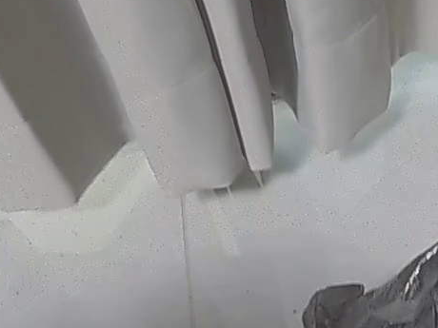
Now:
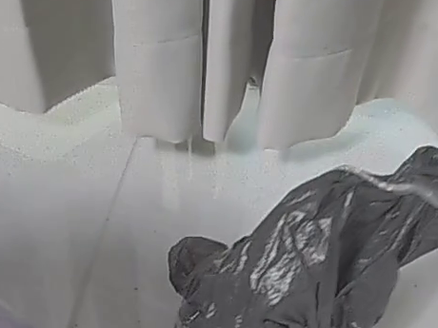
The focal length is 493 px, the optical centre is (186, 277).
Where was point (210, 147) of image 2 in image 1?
[260, 177]
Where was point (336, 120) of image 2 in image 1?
[383, 94]
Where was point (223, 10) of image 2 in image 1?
[236, 24]
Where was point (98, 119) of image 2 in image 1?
[132, 189]
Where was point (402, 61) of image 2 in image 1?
[420, 12]
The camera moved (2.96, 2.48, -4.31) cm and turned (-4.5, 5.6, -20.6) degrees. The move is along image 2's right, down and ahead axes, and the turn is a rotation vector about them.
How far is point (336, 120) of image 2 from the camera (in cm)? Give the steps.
Same point in image 1: (383, 94)
Lens distortion: too large to triangulate
Depth by eye ~ 36.0 cm
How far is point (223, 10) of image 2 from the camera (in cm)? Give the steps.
Same point in image 1: (236, 24)
Lens distortion: too large to triangulate
Depth by eye ~ 27.9 cm
